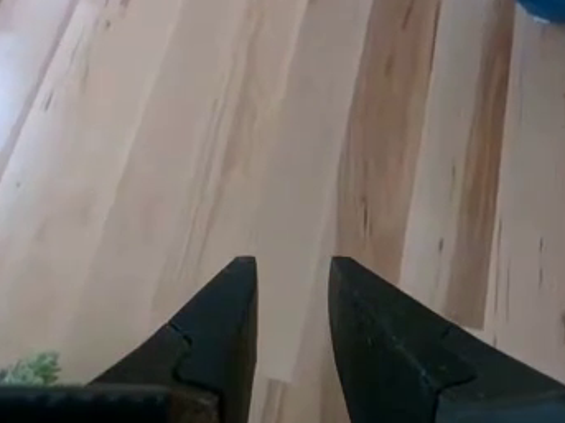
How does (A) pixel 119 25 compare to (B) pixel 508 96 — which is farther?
(A) pixel 119 25

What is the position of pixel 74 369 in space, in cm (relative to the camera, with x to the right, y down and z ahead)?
(-11.8, 9.0, 30.0)

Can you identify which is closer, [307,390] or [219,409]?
[219,409]

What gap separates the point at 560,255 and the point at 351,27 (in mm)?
186

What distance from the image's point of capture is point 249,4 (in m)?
0.368

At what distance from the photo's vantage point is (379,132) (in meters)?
0.320

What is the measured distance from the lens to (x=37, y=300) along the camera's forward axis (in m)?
0.317

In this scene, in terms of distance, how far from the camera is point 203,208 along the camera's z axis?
321mm

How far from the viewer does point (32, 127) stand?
1.187 ft

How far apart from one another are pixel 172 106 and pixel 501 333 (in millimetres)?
237

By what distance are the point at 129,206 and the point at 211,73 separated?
10.5cm

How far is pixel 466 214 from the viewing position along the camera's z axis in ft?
0.971

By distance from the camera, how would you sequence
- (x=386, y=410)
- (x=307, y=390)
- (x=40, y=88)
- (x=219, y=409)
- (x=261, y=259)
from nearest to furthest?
(x=219, y=409), (x=386, y=410), (x=307, y=390), (x=261, y=259), (x=40, y=88)

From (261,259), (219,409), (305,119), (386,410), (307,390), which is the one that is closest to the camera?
(219,409)

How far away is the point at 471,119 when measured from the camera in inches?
12.37

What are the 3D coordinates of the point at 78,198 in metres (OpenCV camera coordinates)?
(-0.132, -0.008, 0.337)

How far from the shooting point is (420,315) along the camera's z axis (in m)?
0.081

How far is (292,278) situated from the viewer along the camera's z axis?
0.979ft

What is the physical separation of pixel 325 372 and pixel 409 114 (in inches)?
6.16

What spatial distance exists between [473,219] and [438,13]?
13.9 centimetres

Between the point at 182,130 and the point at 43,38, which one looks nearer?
the point at 182,130

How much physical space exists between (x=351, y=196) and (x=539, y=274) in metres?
0.104

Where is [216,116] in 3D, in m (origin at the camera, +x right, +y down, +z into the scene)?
(-0.043, -0.062, 0.341)
